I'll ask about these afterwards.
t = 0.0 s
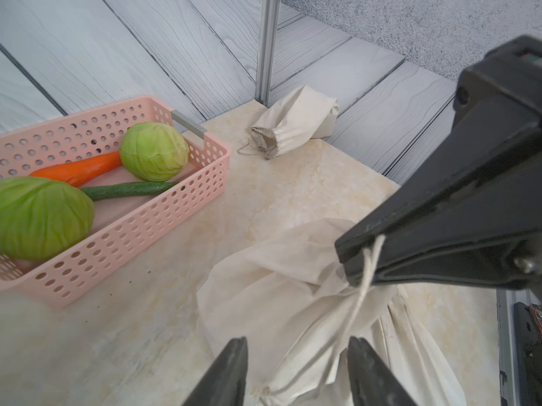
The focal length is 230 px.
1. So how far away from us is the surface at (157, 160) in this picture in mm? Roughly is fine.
Approx. 359 millimetres
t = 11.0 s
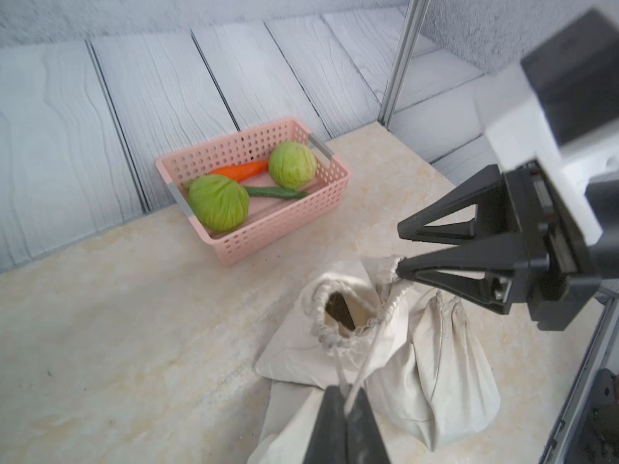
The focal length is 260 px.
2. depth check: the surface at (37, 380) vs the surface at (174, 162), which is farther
The surface at (174, 162)
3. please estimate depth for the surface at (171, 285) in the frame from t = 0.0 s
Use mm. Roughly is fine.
Approx. 306 millimetres
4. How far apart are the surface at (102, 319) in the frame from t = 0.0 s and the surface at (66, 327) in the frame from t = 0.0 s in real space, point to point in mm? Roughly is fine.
Approx. 32 millimetres
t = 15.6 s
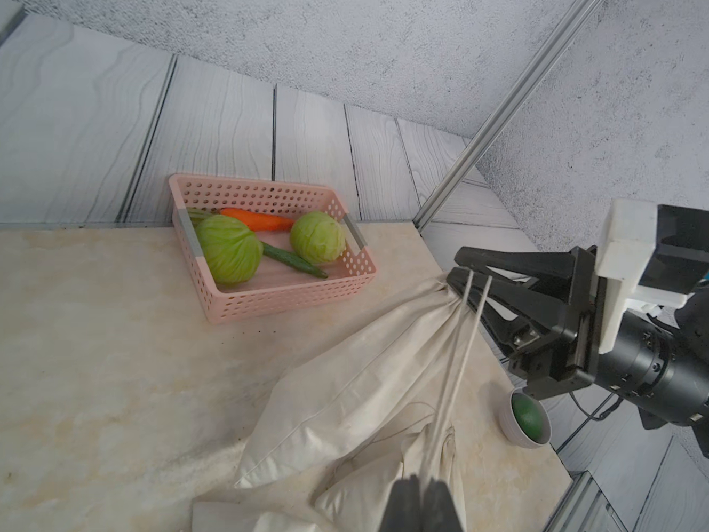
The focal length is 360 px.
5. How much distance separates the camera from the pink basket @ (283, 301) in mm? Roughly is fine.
Approx. 581 millimetres
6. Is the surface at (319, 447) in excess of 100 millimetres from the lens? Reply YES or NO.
YES
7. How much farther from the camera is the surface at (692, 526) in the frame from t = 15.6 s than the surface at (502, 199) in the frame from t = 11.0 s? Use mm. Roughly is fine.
469 millimetres
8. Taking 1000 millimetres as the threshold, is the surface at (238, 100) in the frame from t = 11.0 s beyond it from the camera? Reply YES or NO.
NO
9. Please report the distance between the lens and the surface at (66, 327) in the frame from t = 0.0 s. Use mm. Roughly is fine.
Approx. 263 millimetres
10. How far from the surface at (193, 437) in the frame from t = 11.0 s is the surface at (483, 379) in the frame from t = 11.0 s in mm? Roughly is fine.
Approx. 369 millimetres
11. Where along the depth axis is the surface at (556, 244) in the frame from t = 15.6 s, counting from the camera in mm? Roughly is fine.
Approx. 761 millimetres
